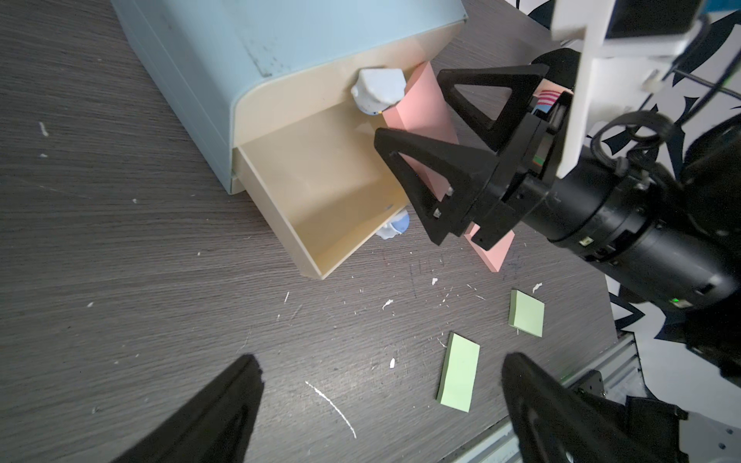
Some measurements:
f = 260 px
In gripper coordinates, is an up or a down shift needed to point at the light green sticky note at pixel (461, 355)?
Down.
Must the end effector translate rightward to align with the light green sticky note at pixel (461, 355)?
Yes.
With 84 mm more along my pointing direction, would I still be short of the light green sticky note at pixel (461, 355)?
Yes.
